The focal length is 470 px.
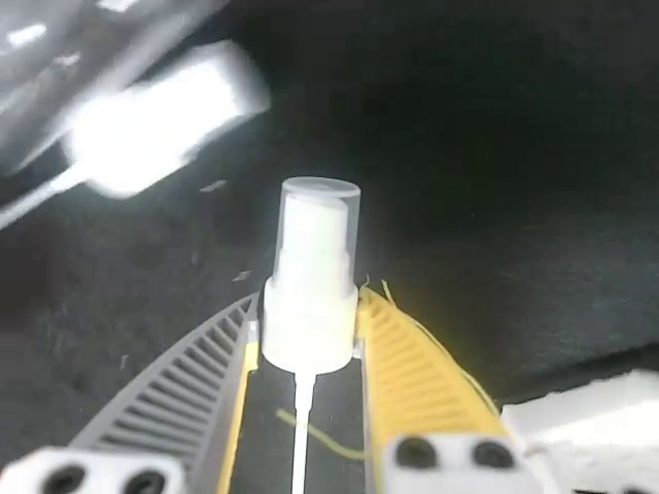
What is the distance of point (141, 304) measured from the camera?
16.0 centimetres

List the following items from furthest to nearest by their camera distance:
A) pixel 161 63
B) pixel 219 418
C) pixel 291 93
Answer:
pixel 291 93, pixel 161 63, pixel 219 418

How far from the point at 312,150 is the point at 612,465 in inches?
5.89

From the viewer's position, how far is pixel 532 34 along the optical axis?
12.4 centimetres

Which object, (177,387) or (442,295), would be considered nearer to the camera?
(177,387)

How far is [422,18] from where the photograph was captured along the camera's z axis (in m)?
0.124

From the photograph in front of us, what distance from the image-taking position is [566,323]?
15.8 cm

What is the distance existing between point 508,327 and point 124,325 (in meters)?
0.132

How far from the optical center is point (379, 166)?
0.139 metres

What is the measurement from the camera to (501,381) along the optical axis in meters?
0.168

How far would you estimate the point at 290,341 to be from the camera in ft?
0.397

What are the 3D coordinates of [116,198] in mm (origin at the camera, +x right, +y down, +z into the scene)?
(-62, -13, 146)

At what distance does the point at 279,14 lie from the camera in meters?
0.124

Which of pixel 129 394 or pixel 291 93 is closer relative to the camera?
pixel 129 394

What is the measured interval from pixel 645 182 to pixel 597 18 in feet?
0.164

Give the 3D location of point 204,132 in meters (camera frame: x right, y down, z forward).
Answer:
(-0.028, -0.027, 0.116)

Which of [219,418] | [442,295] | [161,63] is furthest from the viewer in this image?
[442,295]

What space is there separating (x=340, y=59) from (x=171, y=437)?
101 millimetres

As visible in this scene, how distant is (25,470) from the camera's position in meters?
0.069

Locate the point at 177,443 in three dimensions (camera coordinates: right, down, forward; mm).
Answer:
(-24, 35, 82)

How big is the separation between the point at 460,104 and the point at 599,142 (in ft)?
0.137

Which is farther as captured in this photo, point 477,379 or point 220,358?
point 477,379

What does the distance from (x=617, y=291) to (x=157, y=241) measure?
150 mm
